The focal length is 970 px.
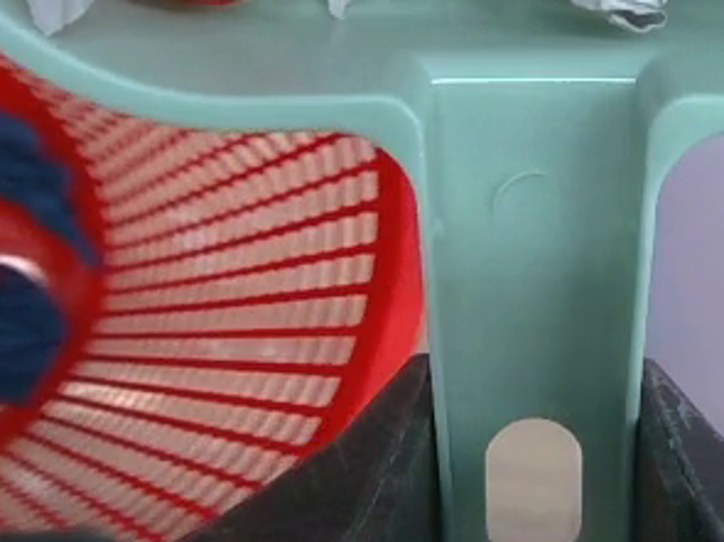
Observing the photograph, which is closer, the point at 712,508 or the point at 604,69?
the point at 712,508

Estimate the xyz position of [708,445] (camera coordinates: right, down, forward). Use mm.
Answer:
(37, 19, 100)

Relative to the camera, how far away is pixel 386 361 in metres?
0.256

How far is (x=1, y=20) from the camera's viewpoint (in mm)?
107

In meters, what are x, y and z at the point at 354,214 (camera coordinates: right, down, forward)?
(-0.001, -0.016, 0.282)

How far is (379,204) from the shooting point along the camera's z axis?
273 millimetres

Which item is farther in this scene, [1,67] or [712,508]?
[1,67]

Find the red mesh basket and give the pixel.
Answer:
(234, 295)

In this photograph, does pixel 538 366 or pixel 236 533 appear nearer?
pixel 236 533

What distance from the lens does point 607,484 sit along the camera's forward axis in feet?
0.399

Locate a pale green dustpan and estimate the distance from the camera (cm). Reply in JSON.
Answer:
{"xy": [528, 123], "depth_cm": 10.7}

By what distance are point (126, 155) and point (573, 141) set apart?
310 millimetres

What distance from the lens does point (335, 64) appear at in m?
0.112

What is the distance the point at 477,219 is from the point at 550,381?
23mm

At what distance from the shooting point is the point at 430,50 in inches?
4.47

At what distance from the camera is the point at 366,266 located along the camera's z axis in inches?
10.75

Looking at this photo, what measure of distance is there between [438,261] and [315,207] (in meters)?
0.187

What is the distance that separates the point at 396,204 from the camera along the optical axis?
267mm
